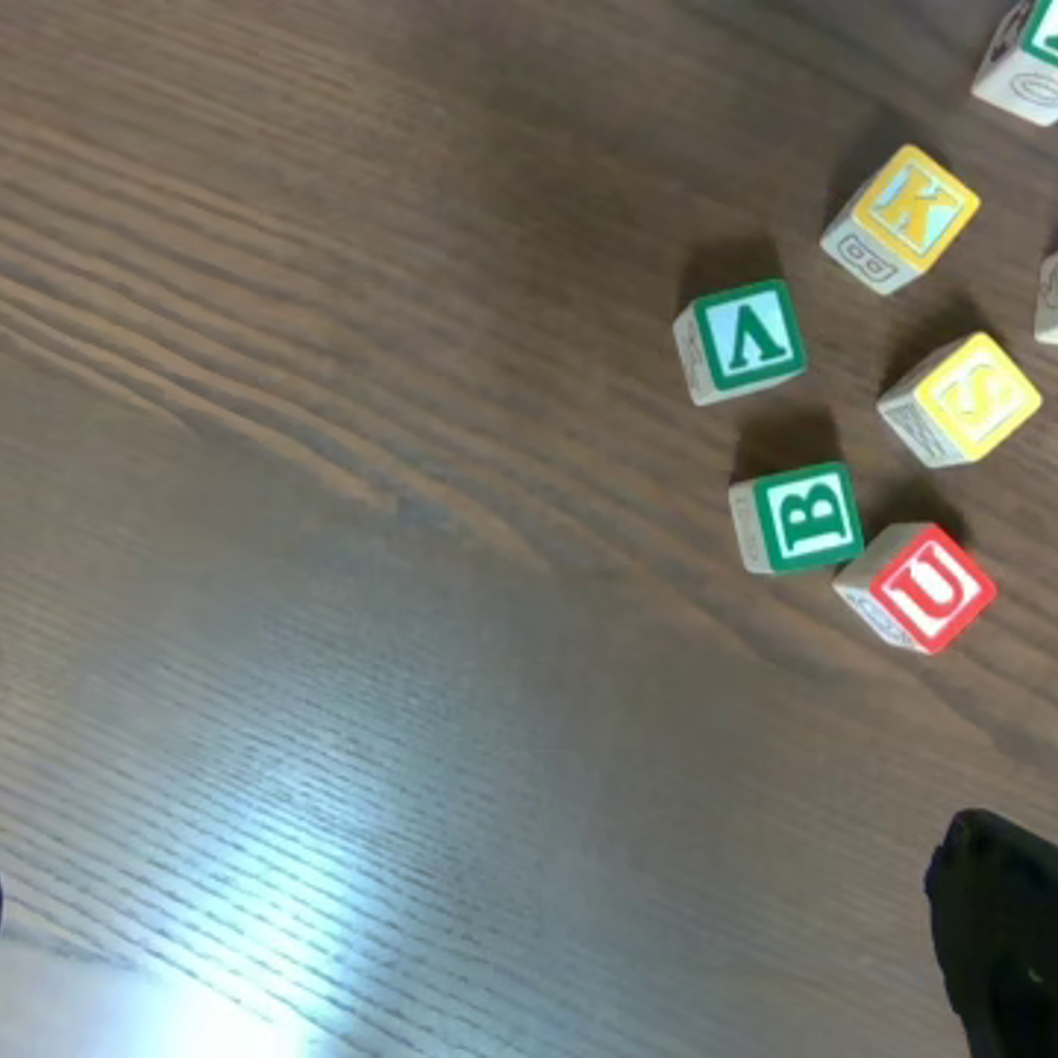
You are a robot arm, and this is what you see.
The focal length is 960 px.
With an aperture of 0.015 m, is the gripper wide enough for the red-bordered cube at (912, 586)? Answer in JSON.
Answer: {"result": false}
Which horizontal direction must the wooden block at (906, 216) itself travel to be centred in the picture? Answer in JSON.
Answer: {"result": "left"}
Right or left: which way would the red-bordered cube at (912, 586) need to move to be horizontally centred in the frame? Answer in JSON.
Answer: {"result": "left"}
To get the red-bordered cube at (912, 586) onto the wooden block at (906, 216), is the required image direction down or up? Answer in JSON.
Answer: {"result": "up"}
